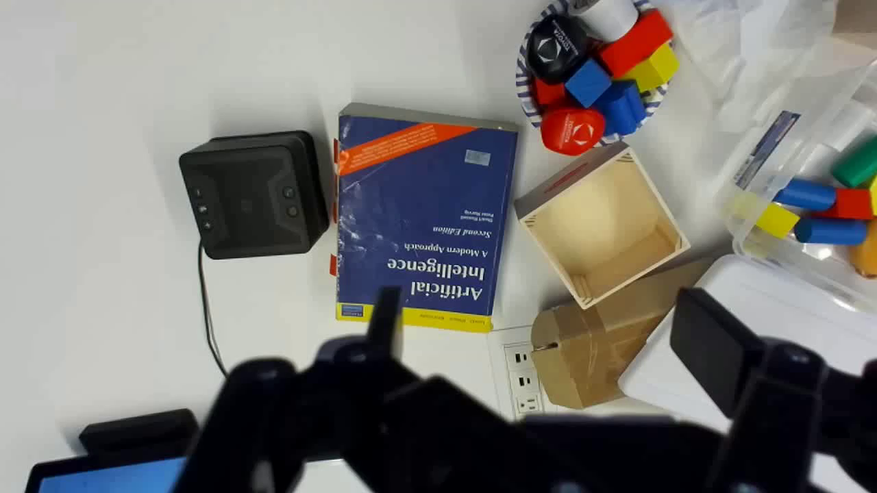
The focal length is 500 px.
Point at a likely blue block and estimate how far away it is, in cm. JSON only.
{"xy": [588, 83], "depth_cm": 45.1}
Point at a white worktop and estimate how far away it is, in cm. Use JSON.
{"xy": [261, 68], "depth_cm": 51.4}
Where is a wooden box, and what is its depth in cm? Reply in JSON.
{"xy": [603, 219], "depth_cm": 58.6}
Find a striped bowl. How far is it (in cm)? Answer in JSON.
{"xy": [525, 89], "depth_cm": 50.6}
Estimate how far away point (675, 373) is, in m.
0.561
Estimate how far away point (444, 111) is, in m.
0.545
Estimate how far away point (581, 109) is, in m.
0.470
